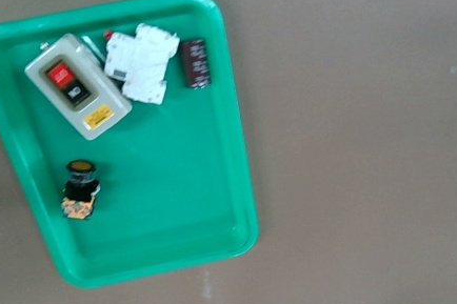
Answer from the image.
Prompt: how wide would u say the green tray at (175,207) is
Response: 26.2 cm

